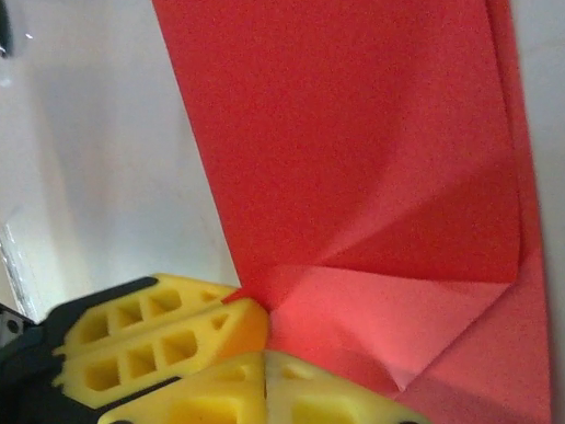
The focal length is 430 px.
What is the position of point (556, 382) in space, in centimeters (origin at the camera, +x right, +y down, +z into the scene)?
(5.3, 3.3, 8.5)

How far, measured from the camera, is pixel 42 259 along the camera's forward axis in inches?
15.99

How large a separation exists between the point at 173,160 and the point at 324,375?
11.9cm

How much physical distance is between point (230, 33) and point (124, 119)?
0.090 metres

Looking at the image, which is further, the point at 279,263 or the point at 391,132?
the point at 279,263

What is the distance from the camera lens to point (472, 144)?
0.282 feet

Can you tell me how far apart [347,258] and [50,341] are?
98 mm

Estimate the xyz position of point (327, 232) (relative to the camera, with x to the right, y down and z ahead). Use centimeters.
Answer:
(1.2, 0.6, 12.0)

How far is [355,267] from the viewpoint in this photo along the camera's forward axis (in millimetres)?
116

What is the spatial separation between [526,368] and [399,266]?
0.033m

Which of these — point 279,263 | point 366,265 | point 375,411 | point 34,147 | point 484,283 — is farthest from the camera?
point 34,147

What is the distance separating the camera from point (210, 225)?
16.4 centimetres

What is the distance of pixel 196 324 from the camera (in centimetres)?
13.3

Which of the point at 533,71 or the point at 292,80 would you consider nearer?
the point at 533,71

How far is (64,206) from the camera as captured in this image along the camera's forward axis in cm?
30.5

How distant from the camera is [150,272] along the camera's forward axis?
0.217 metres

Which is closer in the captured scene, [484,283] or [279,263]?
[484,283]

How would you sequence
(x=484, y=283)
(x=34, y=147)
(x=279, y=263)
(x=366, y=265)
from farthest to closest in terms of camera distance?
1. (x=34, y=147)
2. (x=279, y=263)
3. (x=366, y=265)
4. (x=484, y=283)

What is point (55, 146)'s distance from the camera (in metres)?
0.285

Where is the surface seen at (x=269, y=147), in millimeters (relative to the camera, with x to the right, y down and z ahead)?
(-4, -19, 128)

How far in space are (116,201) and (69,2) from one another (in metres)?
0.103

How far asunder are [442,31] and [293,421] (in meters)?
0.076

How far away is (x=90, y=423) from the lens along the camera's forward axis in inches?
4.34
